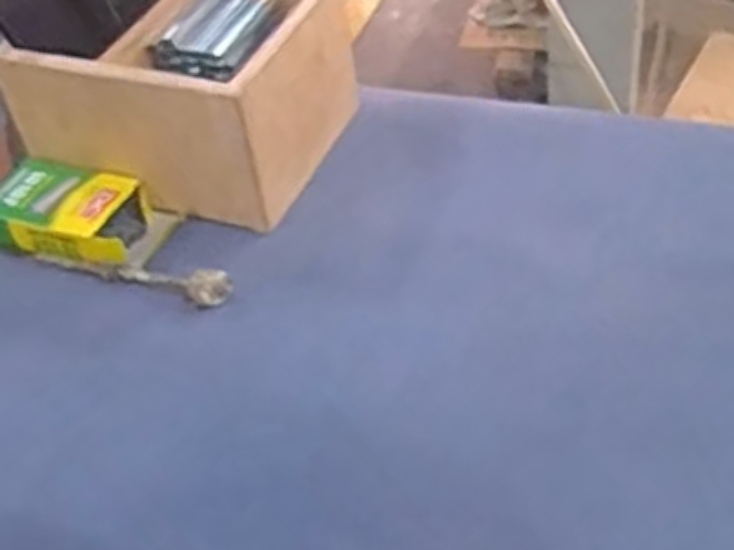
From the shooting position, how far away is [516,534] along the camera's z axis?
62.7cm

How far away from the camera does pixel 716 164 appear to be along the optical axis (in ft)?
2.796

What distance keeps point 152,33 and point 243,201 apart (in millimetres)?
169

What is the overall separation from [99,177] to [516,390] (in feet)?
1.258

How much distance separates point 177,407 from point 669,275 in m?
0.369

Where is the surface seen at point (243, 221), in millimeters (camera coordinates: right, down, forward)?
(-95, -43, 861)

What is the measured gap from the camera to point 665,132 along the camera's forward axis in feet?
2.915

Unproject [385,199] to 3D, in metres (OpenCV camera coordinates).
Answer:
(0.019, -0.063, 0.871)

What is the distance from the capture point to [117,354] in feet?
2.546

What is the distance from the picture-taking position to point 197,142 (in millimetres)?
832

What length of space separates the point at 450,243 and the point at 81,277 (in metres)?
0.285

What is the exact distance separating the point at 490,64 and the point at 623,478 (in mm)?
1735

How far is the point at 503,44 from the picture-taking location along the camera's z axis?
90.11 inches

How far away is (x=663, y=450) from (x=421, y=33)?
209.4 centimetres

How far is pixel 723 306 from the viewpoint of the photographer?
74.5 centimetres

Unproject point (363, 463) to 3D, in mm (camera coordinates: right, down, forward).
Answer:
(1, 122, 681)

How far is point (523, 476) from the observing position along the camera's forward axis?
2.169 feet

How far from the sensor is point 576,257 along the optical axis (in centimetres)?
79.6
